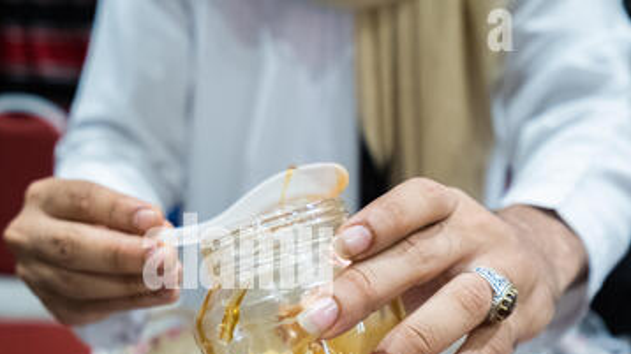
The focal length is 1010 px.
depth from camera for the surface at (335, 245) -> The surface at (335, 245) appears at a camera distance of 419 millimetres.
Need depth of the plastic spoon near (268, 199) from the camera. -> In this image, the depth of the plastic spoon near (268, 199) is roughly 434 millimetres.
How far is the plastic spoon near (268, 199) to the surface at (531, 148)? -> The distance from the plastic spoon near (268, 199) to the surface at (531, 148) is 208 millimetres.
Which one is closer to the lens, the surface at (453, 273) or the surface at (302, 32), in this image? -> Looking at the surface at (453, 273) and the surface at (302, 32), what sits nearer the lens is the surface at (453, 273).
